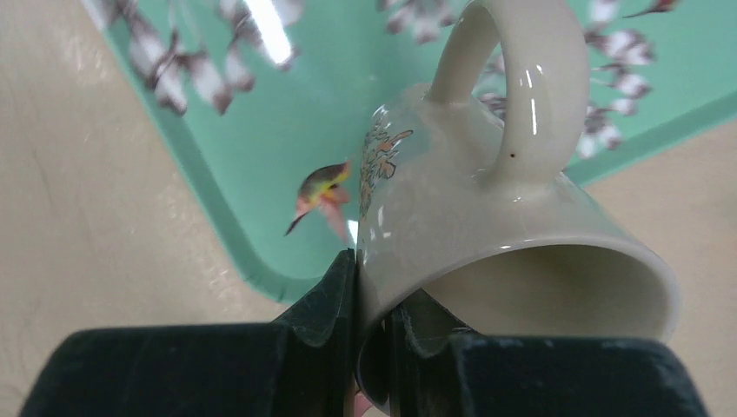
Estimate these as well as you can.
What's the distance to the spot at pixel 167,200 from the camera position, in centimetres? 22.4
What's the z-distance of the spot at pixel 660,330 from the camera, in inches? 4.4
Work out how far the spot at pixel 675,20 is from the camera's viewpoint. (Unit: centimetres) 24.7
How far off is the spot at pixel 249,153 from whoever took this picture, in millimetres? 223
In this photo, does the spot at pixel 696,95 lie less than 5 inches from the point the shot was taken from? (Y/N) N
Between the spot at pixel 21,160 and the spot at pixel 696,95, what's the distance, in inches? 16.9
